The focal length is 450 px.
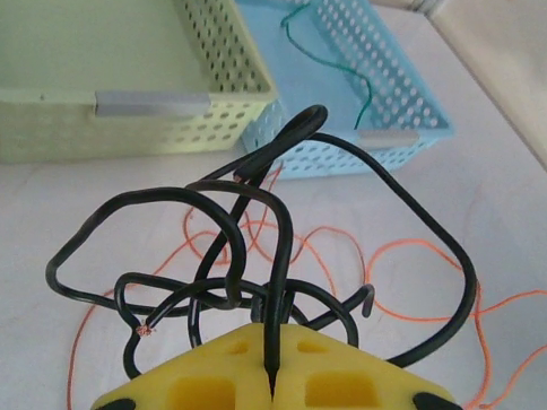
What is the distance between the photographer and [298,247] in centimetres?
39.0

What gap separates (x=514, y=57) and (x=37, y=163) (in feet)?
2.41

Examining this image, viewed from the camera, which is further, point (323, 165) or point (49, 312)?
point (323, 165)

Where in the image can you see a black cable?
(276, 286)

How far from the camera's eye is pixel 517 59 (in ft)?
2.38

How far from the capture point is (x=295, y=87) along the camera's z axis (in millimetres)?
510

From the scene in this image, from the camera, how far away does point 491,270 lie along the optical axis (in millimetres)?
493

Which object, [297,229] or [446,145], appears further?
[446,145]

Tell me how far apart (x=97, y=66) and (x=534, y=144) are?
0.67 meters

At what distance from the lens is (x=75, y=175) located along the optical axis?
0.33m

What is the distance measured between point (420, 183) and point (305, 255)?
20.8 cm

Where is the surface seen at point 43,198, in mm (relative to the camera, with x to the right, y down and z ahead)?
(-163, -5, 312)

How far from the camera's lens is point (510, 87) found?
2.426 ft

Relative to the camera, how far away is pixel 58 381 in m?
0.26

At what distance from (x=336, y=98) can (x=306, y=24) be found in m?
0.14

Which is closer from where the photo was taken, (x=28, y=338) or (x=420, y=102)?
(x=28, y=338)

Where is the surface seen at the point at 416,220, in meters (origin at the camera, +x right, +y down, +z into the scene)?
(0.154, 0.017, 0.481)

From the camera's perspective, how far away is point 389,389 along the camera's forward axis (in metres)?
0.07
